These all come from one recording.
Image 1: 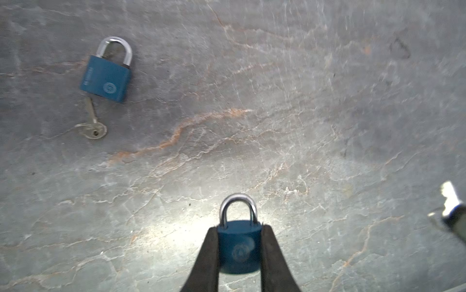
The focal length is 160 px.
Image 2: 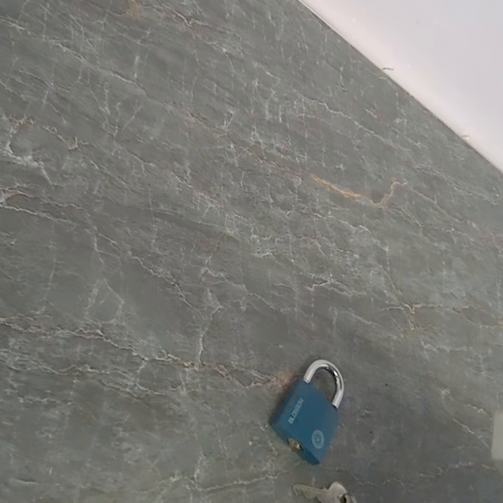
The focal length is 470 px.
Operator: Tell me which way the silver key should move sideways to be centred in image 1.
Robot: right
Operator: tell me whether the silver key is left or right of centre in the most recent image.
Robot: right
